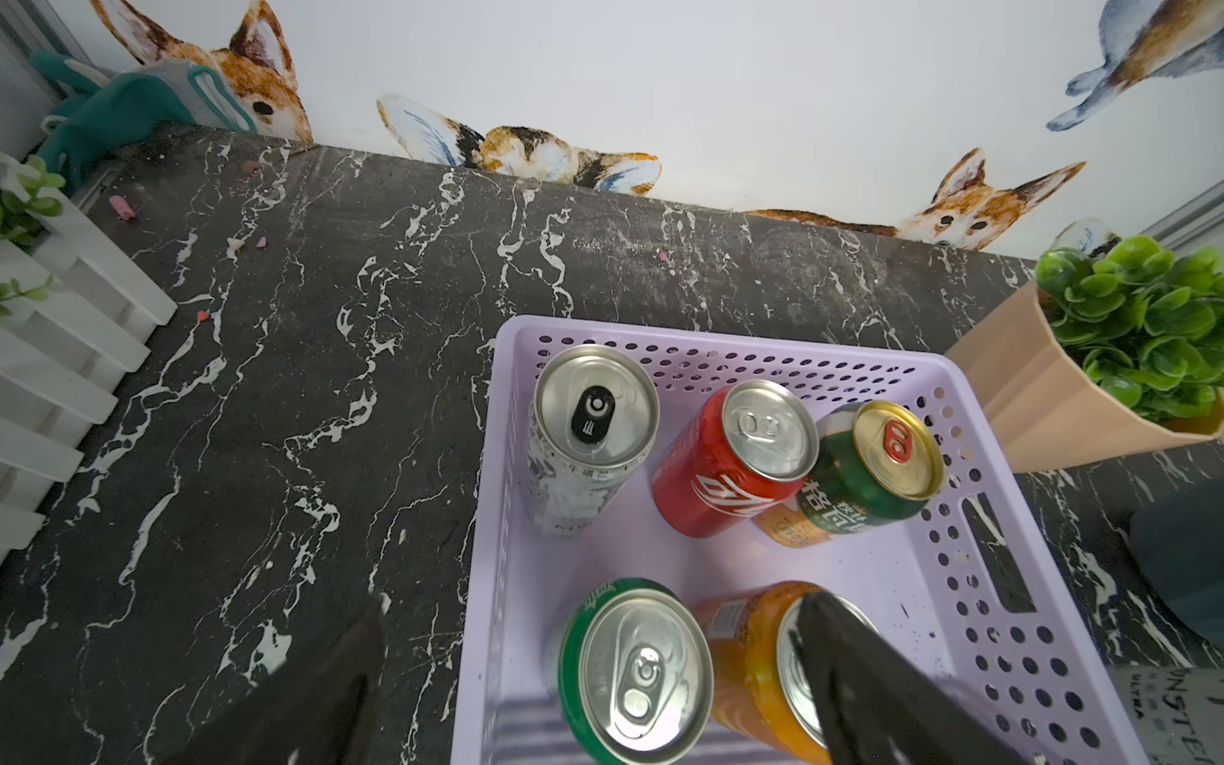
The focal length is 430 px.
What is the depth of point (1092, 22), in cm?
36.5
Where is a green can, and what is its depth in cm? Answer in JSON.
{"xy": [626, 651], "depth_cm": 17.0}
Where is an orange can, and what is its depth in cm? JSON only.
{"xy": [762, 694], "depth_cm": 17.9}
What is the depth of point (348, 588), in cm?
25.9
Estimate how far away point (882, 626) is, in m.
0.301
